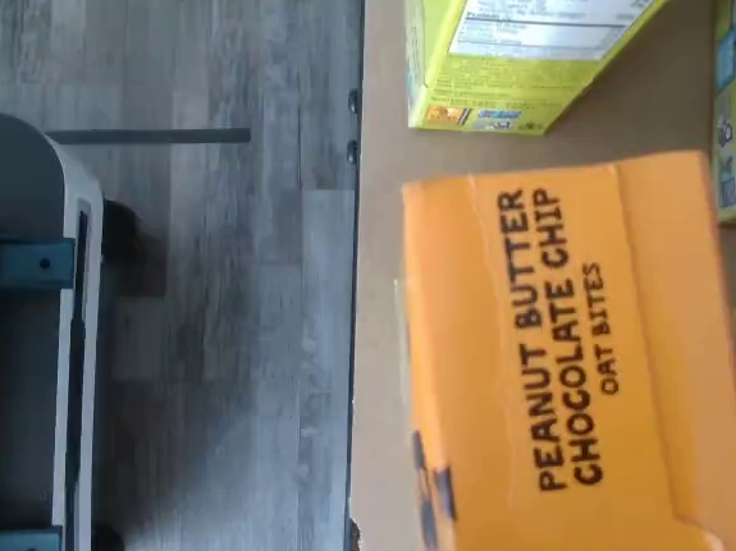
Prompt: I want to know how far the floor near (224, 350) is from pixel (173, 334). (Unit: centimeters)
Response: Just about 6.9 centimeters.

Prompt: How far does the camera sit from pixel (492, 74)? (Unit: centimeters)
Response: It's about 22.0 centimeters away.

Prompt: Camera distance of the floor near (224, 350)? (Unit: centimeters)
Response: Estimated at 99.4 centimeters.

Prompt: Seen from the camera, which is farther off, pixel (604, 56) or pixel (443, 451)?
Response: pixel (604, 56)

